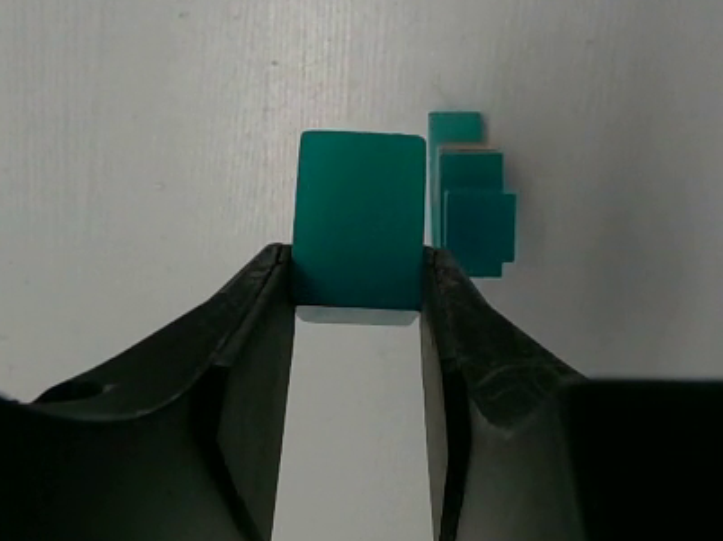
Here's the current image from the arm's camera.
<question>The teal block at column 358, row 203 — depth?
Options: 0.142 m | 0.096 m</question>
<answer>0.142 m</answer>
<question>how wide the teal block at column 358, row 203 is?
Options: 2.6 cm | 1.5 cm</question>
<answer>2.6 cm</answer>
